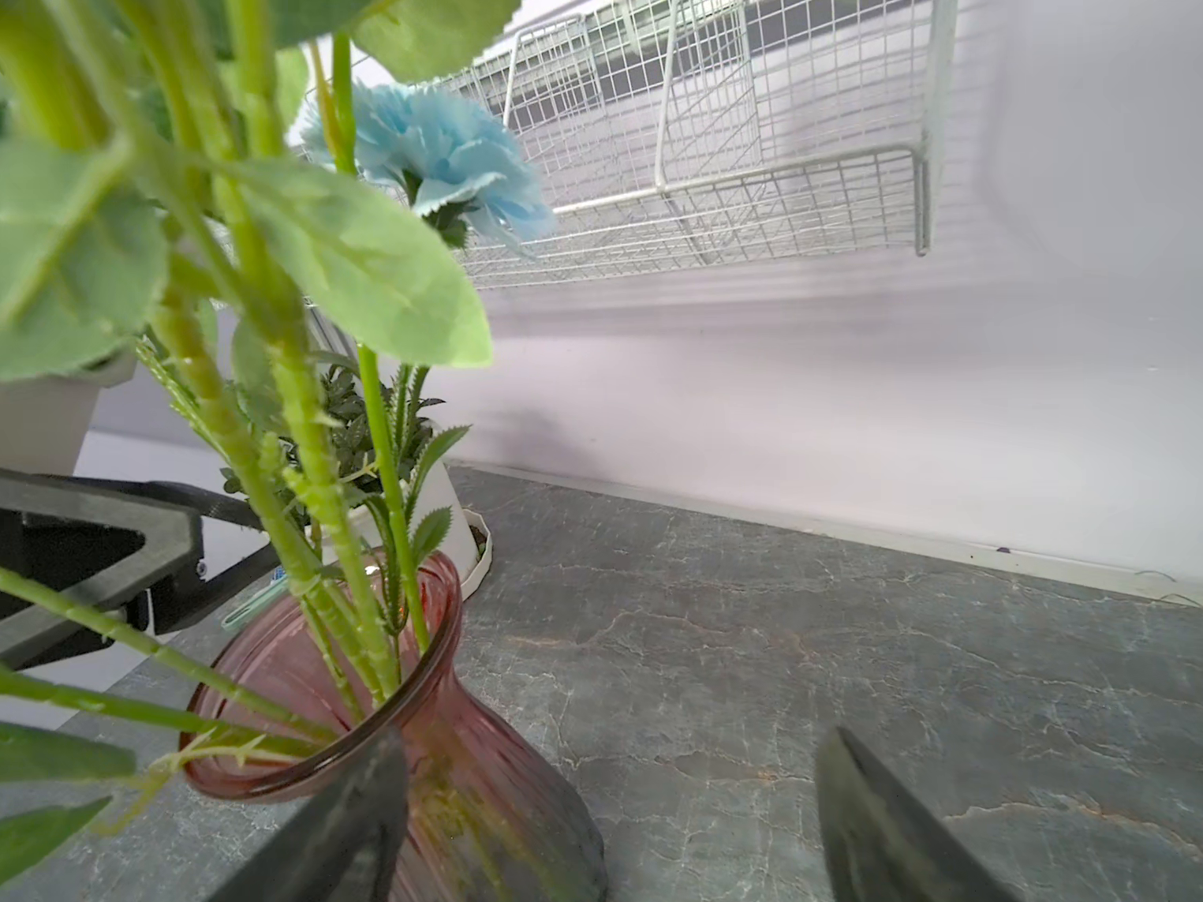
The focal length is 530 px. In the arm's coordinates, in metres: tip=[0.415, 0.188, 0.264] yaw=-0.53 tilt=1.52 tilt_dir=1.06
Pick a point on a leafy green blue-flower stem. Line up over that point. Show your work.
Leafy green blue-flower stem: pixel (406, 563)
Spot straight below the gripper: below the image
Gap right in the image ≈ -0.078 m
Gap up in the image ≈ 0.089 m
Image right, in the arm's axes = (cos(yaw), sin(yaw)) = (cos(-0.53), sin(-0.53)) = (0.863, -0.506)
Image up, in the arm's axes = (-sin(yaw), cos(yaw)) = (0.506, 0.863)
Move = gap right · image right + gap up · image up = -0.078 · (0.863, -0.506) + 0.089 · (0.506, 0.863) = (-0.022, 0.116) m
Goal = tip + move = (0.415, 0.188) + (-0.022, 0.116) = (0.393, 0.304) m
Distance to move = √((-0.022)² + 0.116²) = 0.118 m
Lined up before moving (within 0.02 m)? 0.118 ≥ 0.02, so no
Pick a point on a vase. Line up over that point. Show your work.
Vase: pixel (501, 876)
Spot straight below the gripper: below the image
Gap right in the image ≈ -0.089 m
Gap up in the image ≈ 0.058 m
Image right, in the arm's axes = (cos(yaw), sin(yaw)) = (cos(-0.53), sin(-0.53)) = (0.863, -0.506)
Image up, in the arm's axes = (-sin(yaw), cos(yaw)) = (0.506, 0.863)
Move = gap right · image right + gap up · image up = -0.089 · (0.863, -0.506) + 0.058 · (0.506, 0.863) = (-0.047, 0.095) m
Goal = tip + move = (0.415, 0.188) + (-0.047, 0.095) = (0.368, 0.283) m
Distance to move = √((-0.047)² + 0.095²) = 0.106 m
Lined up before moving (within 0.02 m)? 0.106 ≥ 0.02, so no
